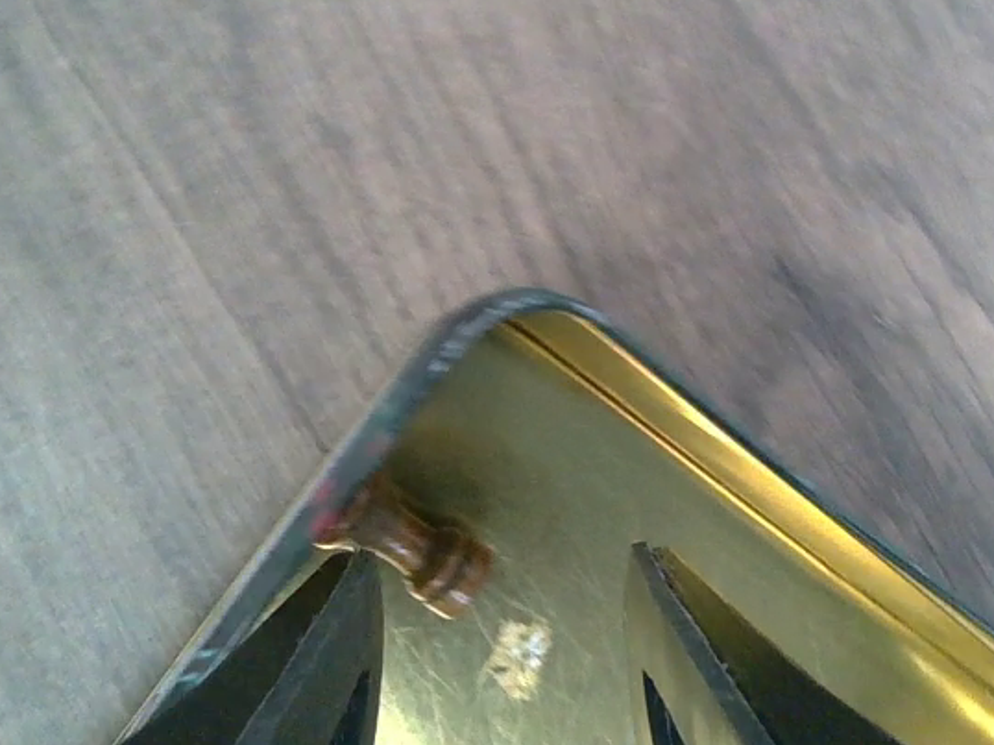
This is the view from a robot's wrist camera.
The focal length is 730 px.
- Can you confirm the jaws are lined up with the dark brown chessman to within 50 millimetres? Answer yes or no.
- yes
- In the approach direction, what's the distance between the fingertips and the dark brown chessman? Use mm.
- 31 millimetres
